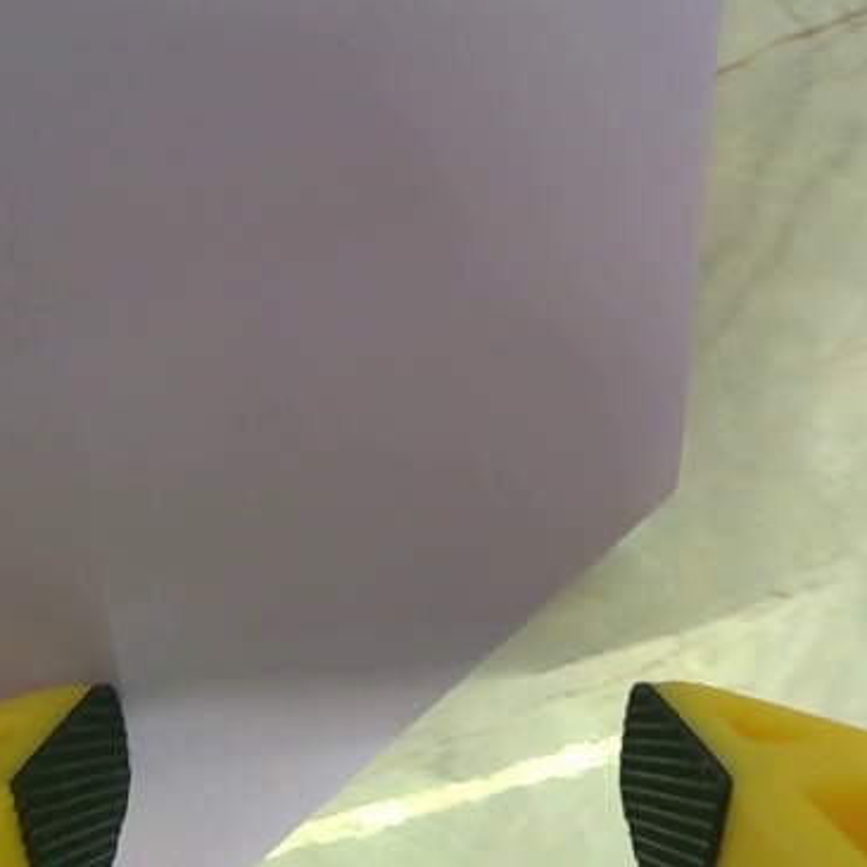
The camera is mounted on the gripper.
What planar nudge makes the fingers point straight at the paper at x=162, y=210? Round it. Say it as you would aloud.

left by two centimetres; up by five centimetres

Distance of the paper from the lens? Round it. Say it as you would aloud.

eight centimetres

